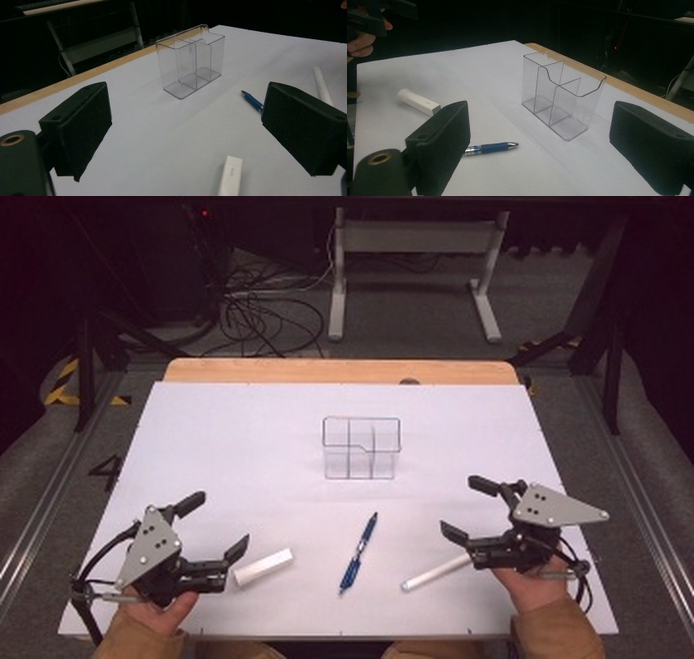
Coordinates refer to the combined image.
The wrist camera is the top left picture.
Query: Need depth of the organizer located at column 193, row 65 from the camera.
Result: approx. 12.5 in
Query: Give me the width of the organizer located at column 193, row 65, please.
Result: approx. 5.1 in
